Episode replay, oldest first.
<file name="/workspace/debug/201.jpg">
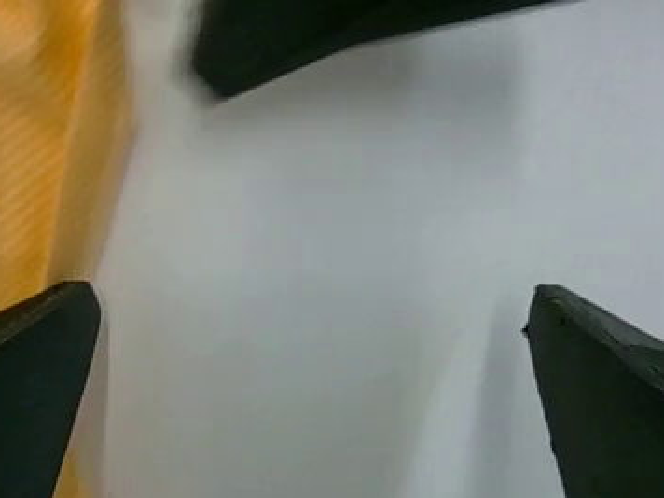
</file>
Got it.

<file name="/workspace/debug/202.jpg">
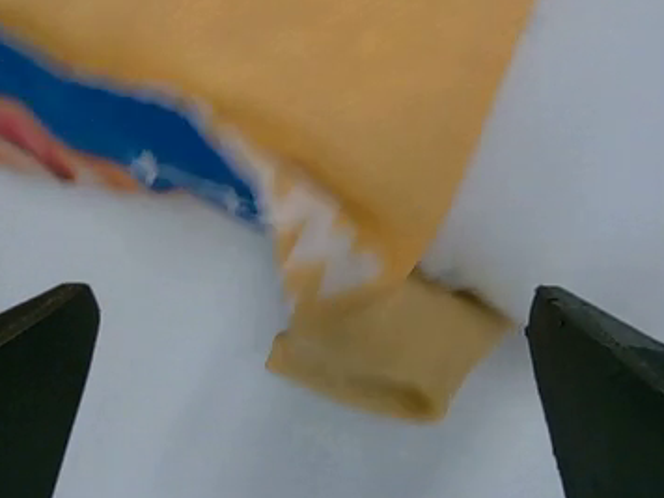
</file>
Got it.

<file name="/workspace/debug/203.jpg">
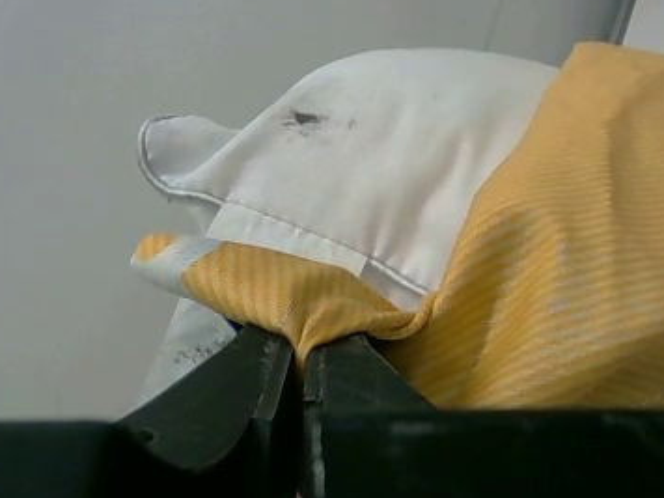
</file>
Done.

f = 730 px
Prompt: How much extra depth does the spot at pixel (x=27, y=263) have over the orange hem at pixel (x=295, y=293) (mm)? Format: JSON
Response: {"result_mm": 438}

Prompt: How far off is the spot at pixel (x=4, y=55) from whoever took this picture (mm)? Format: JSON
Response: {"result_mm": 546}

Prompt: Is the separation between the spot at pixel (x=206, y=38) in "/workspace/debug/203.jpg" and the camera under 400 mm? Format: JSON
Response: {"result": false}

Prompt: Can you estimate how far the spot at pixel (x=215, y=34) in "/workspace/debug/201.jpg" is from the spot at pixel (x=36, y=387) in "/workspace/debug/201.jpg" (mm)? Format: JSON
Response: {"result_mm": 67}

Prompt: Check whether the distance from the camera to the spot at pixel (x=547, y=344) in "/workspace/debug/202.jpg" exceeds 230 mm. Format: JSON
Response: {"result": false}

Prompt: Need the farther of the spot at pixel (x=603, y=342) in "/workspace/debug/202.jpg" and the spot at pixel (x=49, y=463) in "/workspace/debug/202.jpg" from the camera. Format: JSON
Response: {"result": "spot at pixel (x=49, y=463) in \"/workspace/debug/202.jpg\""}

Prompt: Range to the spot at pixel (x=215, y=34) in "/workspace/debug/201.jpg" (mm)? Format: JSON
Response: {"result_mm": 121}

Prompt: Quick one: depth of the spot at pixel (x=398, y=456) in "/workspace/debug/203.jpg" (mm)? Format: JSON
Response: {"result_mm": 33}

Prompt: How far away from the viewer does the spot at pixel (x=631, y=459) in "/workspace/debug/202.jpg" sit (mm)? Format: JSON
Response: {"result_mm": 99}

